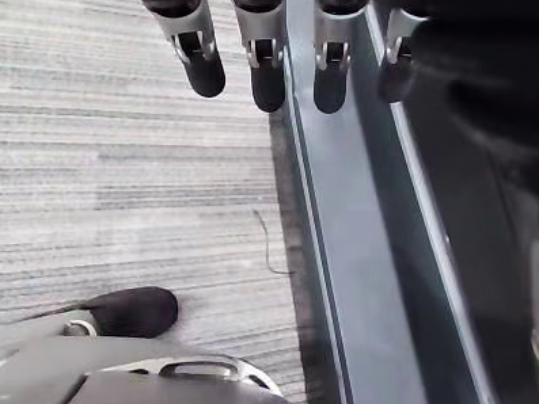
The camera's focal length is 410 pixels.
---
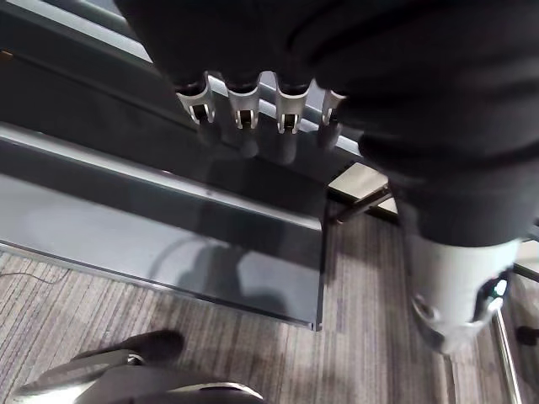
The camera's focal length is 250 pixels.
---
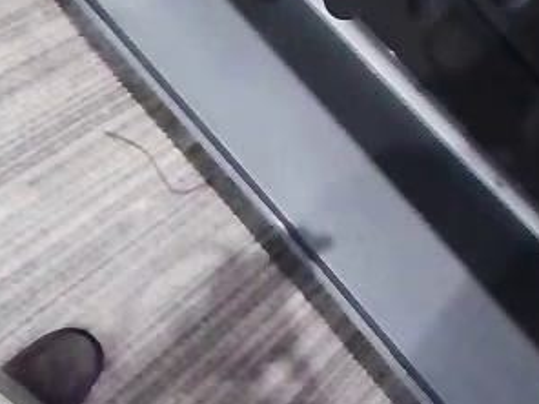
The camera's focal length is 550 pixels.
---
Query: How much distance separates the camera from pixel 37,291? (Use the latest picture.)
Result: The range from the camera to pixel 37,291 is 59.7 cm.
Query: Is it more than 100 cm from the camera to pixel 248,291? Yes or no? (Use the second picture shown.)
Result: No.
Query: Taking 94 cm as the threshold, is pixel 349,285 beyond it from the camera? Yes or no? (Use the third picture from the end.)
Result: No.
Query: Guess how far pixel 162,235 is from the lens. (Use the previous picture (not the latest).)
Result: The camera sees pixel 162,235 at a depth of 45.3 cm.
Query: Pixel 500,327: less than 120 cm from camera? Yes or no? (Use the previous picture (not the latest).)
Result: Yes.
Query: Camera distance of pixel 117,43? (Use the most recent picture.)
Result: Relative to the camera, pixel 117,43 sits at a depth of 52.3 cm.
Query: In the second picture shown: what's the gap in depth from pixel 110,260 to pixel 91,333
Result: The front-to-back separation from pixel 110,260 back to pixel 91,333 is 6.8 cm.
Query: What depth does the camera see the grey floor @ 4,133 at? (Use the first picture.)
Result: The range from the camera to the grey floor @ 4,133 is 60.7 cm.
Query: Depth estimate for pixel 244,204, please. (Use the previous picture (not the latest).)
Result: The image puts pixel 244,204 at a depth of 53.3 cm.
